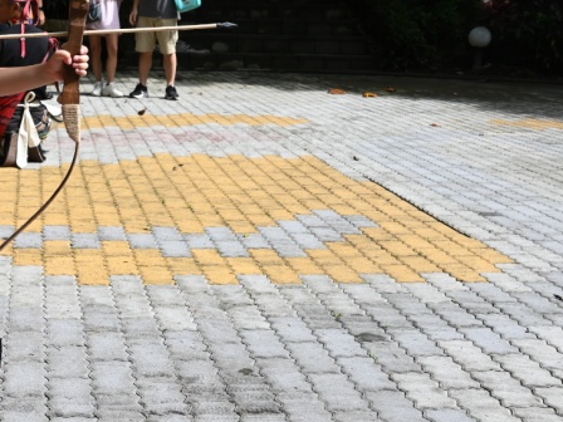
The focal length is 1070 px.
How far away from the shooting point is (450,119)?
39.4ft

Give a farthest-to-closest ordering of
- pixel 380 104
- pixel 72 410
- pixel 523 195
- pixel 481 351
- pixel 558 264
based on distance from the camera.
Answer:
1. pixel 380 104
2. pixel 523 195
3. pixel 558 264
4. pixel 481 351
5. pixel 72 410

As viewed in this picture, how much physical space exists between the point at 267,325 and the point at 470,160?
16.1ft

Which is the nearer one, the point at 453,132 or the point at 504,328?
the point at 504,328

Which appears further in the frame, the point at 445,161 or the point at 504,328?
the point at 445,161

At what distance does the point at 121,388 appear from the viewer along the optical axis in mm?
4143

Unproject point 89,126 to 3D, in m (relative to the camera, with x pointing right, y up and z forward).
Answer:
(-1.91, 0.85, 10.52)

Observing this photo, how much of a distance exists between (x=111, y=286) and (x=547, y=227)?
307 centimetres

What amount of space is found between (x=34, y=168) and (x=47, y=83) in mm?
5467

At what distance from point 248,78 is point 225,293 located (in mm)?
10061

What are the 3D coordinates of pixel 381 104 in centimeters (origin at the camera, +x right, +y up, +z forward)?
(118, 127, 1296)

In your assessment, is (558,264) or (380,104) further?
(380,104)

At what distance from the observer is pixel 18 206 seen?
702 cm

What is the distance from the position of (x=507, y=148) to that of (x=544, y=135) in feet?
3.65

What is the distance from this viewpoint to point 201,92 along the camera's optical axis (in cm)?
1364

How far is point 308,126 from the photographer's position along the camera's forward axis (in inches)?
438

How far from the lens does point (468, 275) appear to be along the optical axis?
597 centimetres

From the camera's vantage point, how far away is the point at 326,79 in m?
15.3

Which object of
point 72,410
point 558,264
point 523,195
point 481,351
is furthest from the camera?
point 523,195

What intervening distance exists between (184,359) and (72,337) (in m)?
0.55

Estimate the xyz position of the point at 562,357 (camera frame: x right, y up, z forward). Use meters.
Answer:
(1.19, -0.62, 4.78)

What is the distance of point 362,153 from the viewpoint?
967 centimetres

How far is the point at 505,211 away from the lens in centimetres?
755
